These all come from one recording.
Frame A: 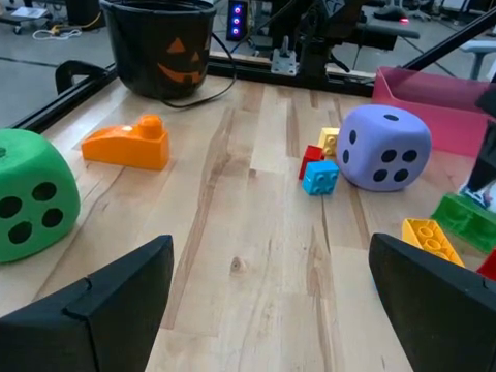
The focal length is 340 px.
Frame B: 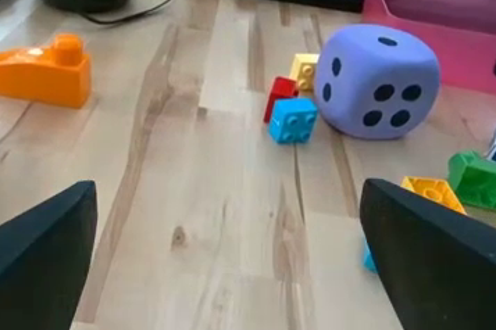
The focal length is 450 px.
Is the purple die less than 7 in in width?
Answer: yes
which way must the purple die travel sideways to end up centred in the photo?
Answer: left
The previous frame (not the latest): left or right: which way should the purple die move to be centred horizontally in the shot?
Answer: left
